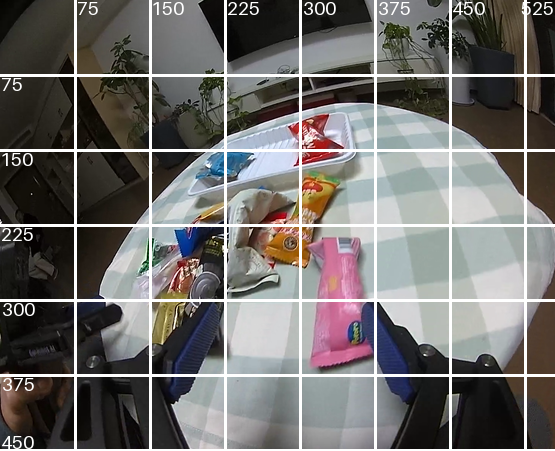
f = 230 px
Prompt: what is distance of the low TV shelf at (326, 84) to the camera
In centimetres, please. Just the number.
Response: 169

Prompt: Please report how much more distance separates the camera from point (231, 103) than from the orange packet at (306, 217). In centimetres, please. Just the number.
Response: 158

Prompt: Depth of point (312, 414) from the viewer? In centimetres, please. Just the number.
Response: 12

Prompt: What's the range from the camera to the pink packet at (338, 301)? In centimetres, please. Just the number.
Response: 15

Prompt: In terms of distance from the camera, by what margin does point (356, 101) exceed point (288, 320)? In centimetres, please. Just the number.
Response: 156

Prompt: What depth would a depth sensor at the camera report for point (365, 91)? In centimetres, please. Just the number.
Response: 169

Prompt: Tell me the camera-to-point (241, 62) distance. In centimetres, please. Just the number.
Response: 180

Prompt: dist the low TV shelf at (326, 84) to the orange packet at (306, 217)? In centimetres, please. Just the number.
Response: 192

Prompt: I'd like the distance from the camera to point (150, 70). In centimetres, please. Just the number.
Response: 189

